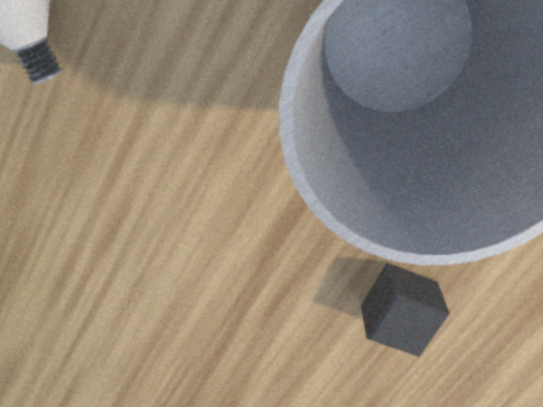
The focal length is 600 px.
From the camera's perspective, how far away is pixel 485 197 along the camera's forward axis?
0.532ft

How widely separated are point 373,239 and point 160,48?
0.106 m

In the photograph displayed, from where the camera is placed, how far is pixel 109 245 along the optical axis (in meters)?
0.245

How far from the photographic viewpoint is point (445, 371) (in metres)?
0.273

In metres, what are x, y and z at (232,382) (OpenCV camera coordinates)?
(-0.018, 0.084, 0.278)

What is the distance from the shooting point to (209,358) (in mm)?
272

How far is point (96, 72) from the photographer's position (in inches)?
8.36

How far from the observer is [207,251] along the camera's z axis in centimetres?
24.5

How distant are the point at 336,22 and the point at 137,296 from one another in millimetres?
139

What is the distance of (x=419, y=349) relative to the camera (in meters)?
0.236

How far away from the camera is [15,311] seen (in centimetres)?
26.1

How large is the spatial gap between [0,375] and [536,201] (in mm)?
244

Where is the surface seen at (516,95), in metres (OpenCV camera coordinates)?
(0.071, -0.031, 0.172)

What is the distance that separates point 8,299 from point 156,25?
0.447 feet
